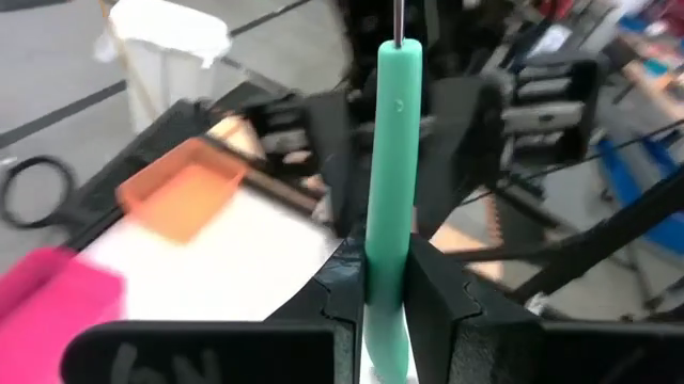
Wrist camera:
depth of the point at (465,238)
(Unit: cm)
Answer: approx. 81.7 cm
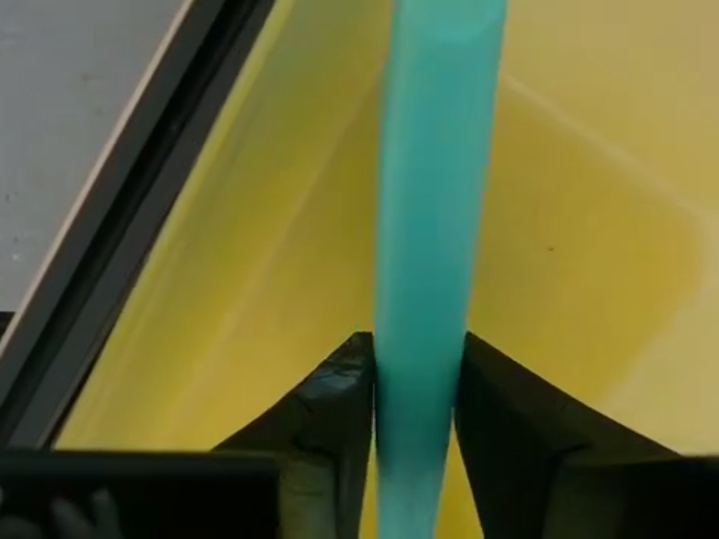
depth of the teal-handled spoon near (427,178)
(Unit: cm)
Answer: approx. 7.5 cm
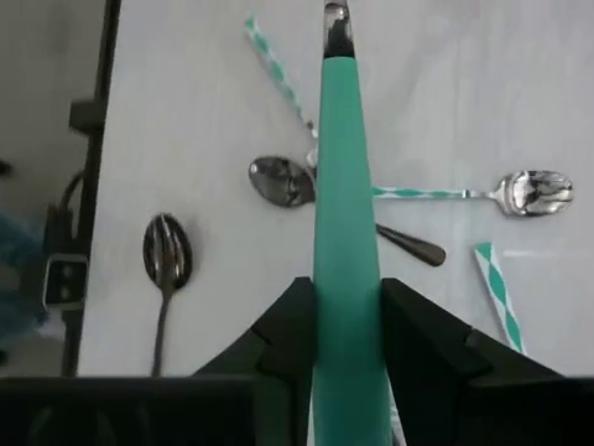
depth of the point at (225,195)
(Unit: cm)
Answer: approx. 35.0 cm
